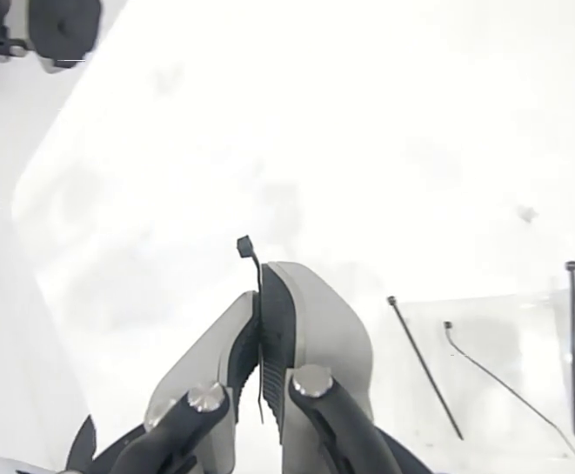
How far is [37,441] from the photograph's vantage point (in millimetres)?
1465

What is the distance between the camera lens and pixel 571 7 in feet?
0.904

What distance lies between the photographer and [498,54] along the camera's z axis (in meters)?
0.288

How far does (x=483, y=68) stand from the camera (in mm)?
290

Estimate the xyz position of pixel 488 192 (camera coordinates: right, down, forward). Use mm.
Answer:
(127, -25, 264)

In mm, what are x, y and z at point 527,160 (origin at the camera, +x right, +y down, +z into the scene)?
(146, -44, 260)

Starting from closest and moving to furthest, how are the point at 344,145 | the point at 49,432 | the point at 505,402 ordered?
the point at 505,402
the point at 344,145
the point at 49,432

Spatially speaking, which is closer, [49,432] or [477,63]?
[477,63]

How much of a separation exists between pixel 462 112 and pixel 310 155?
112 millimetres

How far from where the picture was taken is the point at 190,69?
43.3 cm

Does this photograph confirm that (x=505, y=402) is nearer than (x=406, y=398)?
Yes

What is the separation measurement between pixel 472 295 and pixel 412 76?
16.6 centimetres

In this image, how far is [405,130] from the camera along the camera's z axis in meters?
0.302

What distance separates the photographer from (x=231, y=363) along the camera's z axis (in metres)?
0.095

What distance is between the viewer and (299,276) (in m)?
0.115

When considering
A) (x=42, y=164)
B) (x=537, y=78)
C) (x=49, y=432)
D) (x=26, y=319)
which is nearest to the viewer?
(x=537, y=78)

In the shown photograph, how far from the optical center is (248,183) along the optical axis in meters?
0.357

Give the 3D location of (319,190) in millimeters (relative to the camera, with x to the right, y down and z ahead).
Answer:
(24, -33, 321)

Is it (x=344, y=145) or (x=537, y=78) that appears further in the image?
(x=344, y=145)

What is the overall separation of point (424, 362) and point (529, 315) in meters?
0.065

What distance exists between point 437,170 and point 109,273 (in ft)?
1.121

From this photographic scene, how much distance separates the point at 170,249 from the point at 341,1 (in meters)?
0.265

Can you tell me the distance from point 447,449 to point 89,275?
0.397 m
